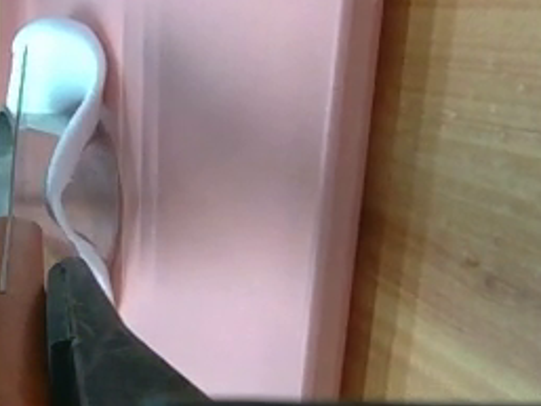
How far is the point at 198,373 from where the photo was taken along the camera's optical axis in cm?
27.2

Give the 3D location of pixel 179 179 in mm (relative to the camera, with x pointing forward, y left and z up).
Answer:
(276, 28, 7)

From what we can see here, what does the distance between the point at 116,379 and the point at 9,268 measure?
0.047 meters

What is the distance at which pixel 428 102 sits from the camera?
179 mm

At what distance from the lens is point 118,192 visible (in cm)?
32.0

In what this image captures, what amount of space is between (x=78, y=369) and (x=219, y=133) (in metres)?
0.161

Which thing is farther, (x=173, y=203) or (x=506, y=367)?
(x=173, y=203)

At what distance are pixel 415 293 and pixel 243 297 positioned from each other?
0.068m

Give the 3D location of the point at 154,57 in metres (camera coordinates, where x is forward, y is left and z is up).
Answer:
(0.288, 0.037, 0.046)

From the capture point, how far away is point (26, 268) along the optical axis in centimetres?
13.2

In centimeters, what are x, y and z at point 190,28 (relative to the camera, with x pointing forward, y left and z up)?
(26.3, 2.3, 5.1)

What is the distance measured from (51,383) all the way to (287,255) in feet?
0.412

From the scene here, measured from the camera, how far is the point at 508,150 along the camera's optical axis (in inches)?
6.42

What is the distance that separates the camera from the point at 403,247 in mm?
189

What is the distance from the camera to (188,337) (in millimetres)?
279

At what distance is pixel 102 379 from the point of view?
9.0 cm

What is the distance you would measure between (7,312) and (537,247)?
0.087 metres

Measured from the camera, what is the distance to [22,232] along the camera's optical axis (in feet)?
0.475

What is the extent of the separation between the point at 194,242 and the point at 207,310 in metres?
0.020
